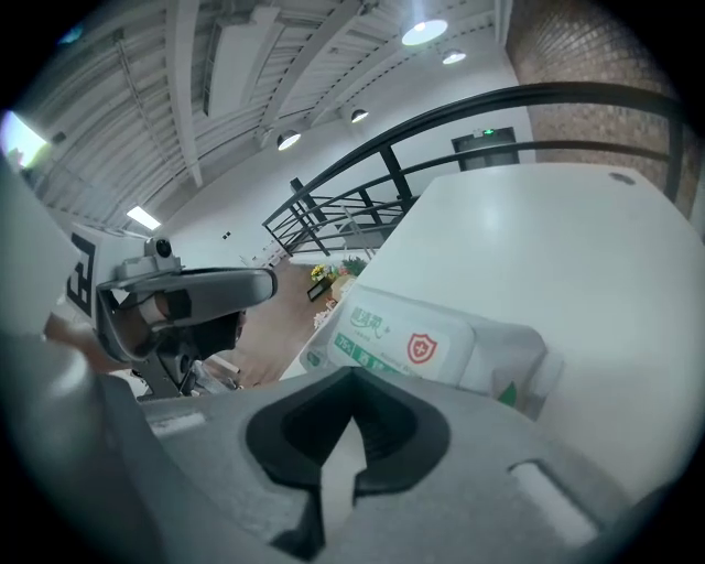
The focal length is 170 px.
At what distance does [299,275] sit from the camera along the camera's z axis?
2.691 metres

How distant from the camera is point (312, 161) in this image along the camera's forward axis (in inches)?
166.34

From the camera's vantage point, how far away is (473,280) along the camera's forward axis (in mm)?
160

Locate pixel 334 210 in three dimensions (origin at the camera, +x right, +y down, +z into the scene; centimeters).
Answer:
(-48.2, -174.7, 386.2)

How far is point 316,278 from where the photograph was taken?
2.072 metres

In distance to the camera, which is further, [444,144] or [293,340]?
[444,144]

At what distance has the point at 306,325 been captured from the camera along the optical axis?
1676 millimetres

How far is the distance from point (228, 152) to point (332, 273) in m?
4.247

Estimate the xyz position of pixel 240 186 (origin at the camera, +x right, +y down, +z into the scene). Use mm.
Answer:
(-2765, -2340, 3273)

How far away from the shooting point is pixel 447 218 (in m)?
0.263

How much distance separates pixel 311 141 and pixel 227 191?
9.329 feet

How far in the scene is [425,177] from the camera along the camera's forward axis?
4.961m

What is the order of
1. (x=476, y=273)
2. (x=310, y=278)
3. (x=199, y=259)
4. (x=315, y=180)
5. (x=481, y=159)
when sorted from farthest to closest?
(x=481, y=159)
(x=199, y=259)
(x=310, y=278)
(x=315, y=180)
(x=476, y=273)

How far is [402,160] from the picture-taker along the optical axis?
16.188 ft

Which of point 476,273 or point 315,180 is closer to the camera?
point 476,273

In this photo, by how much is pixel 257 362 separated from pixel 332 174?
6.920 ft

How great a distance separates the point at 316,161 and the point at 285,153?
95.3cm
